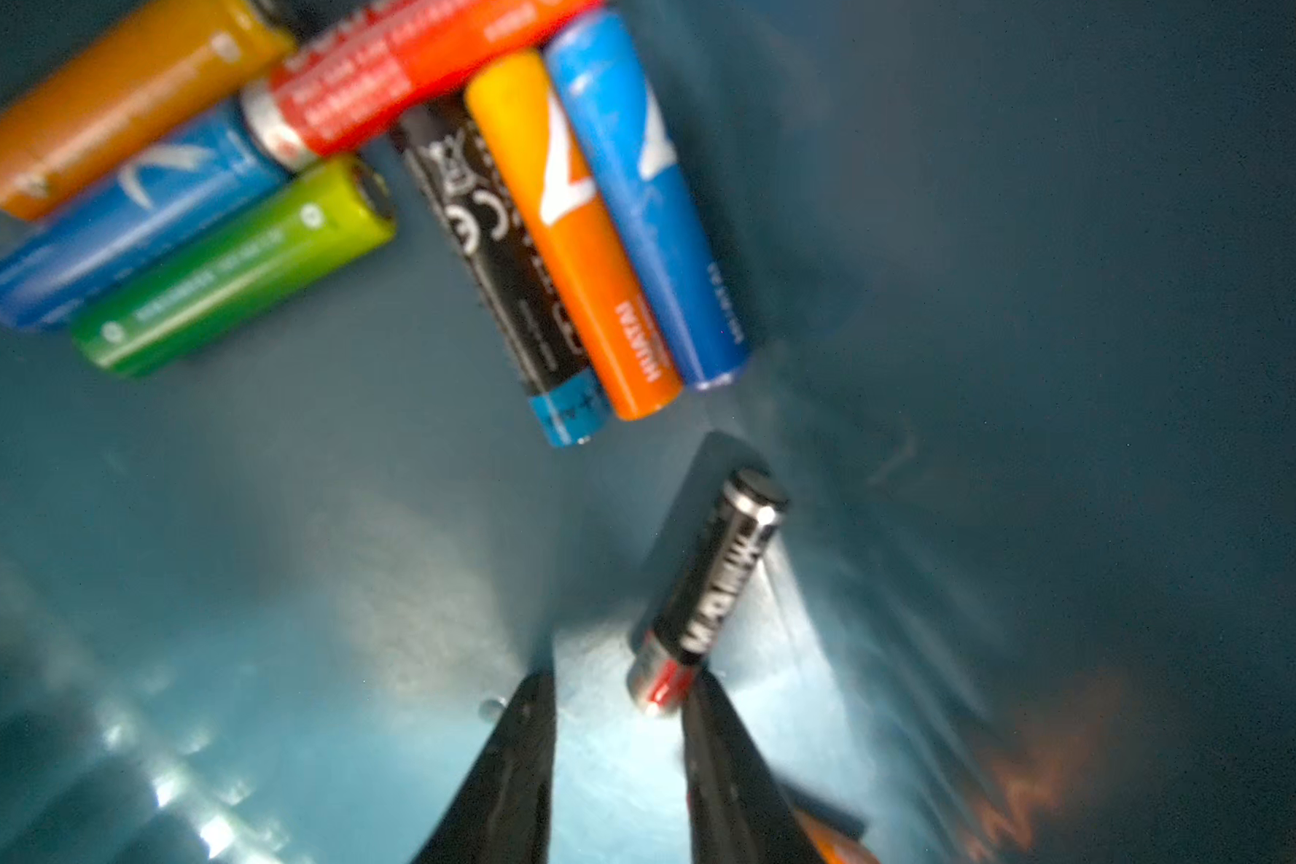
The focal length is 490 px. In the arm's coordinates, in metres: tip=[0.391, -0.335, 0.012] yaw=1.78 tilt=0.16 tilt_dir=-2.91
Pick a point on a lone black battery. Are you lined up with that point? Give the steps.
Lone black battery: at (715, 588)
Going straight down, the gripper lands at: (625, 697)
Offset right in the image ≈ 0.015 m
Offset up in the image ≈ 0.027 m
Image right, in the arm's axes = (cos(yaw), sin(yaw)) = (cos(1.78), sin(1.78)) = (-0.208, 0.978)
Image up, in the arm's axes = (-sin(yaw), cos(yaw)) = (-0.978, -0.208)
Move = offset right × image right + offset up × image up = 0.015 × (-0.208, 0.978) + 0.027 × (-0.978, -0.208) = (-0.030, 0.009) m
New position = tip + move = (0.391, -0.335) + (-0.030, 0.009) = (0.361, -0.326) m
Distance to move = √((-0.030)² + 0.009²) = 0.031 m
Lined up (within 0.02 m)? 0.031 ≥ 0.02, so no
